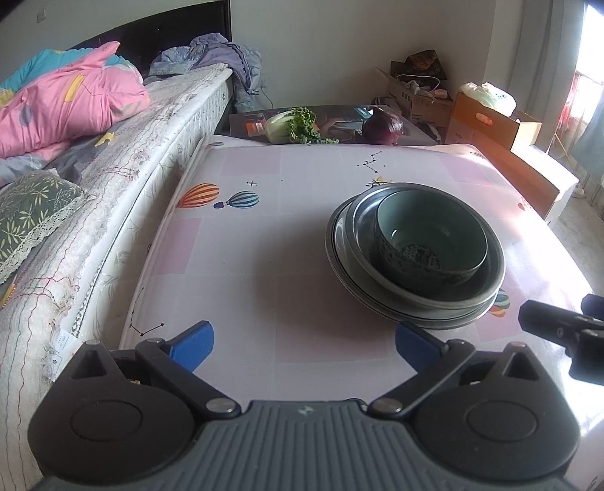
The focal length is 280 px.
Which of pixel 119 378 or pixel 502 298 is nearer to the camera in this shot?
pixel 119 378

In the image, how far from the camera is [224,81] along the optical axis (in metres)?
0.997

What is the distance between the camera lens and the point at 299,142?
0.562 metres

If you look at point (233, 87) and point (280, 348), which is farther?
point (233, 87)

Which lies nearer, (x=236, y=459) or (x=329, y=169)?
(x=236, y=459)

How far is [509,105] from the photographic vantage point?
0.755 meters

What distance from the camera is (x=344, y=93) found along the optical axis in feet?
5.390

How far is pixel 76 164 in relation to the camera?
0.400 meters

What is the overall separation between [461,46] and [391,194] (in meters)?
1.614

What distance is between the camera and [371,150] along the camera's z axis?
491mm

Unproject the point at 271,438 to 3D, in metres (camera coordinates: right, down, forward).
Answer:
(-0.007, 0.037, 0.050)

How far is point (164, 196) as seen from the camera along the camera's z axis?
0.558 meters

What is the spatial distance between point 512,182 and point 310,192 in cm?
90.2

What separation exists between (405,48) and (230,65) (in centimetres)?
114.4

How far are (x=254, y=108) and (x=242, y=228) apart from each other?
5.455 feet

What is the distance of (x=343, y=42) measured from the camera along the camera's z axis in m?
1.375

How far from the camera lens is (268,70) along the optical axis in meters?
1.492

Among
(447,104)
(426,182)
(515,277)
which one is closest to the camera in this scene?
(515,277)

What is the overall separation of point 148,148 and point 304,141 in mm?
321

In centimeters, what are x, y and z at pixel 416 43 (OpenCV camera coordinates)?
(73.4, -140.0, 133.1)

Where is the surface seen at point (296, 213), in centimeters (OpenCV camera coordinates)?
(-1.0, -5.8, 36.5)

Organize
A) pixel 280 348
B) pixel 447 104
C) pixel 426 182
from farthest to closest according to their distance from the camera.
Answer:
pixel 447 104 > pixel 426 182 > pixel 280 348

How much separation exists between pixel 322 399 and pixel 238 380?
0.072 metres
